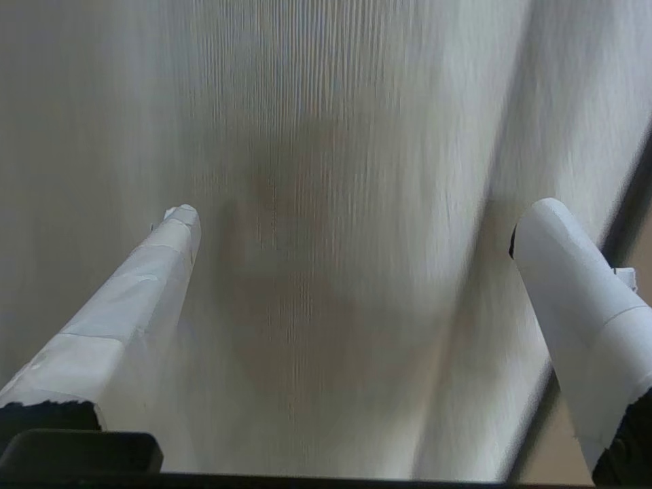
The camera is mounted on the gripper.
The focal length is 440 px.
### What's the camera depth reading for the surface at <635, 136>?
It's 5.2 inches away.

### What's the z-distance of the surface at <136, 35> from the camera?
It's about 5.2 inches away.

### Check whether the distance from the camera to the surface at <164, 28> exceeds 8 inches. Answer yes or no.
No

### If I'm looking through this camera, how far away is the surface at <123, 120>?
5.5 inches from the camera.

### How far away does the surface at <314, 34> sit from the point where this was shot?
Roughly 5.0 inches from the viewpoint.

